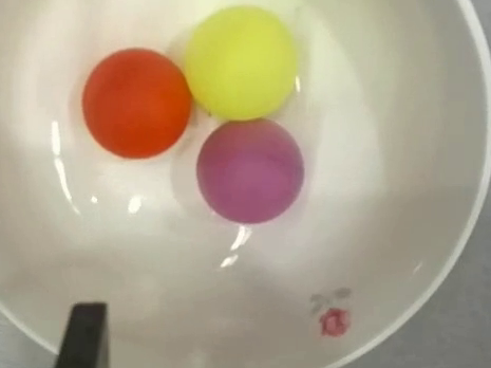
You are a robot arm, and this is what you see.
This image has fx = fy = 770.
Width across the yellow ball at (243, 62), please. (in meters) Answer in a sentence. In reality, the yellow ball at (243, 62) is 0.039 m wide.
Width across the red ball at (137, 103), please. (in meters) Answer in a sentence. In reality, the red ball at (137, 103) is 0.039 m wide.
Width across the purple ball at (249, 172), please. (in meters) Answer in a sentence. In reality, the purple ball at (249, 172) is 0.038 m wide.
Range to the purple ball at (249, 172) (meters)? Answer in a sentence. From the viewpoint of this photo, the purple ball at (249, 172) is 0.266 m away.
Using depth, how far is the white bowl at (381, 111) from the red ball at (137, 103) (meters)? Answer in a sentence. As the crow flies, the white bowl at (381, 111) to the red ball at (137, 103) is 0.087 m.
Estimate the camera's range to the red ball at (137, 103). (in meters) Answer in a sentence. The depth of the red ball at (137, 103) is 0.263 m.
